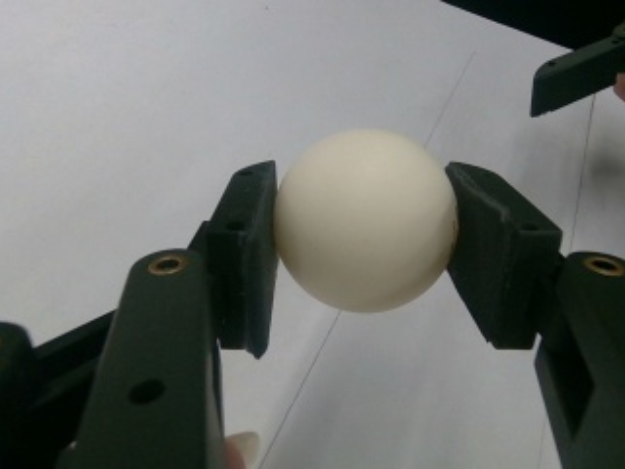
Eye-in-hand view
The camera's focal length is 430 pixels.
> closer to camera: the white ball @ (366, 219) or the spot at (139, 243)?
The white ball @ (366, 219).
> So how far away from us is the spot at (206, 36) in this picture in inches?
11.5 inches.
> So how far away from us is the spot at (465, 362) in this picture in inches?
6.8 inches.
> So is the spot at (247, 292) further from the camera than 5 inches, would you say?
Nope.
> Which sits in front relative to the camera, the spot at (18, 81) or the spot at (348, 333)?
The spot at (348, 333).
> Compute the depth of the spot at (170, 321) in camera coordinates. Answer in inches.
2.5 inches.
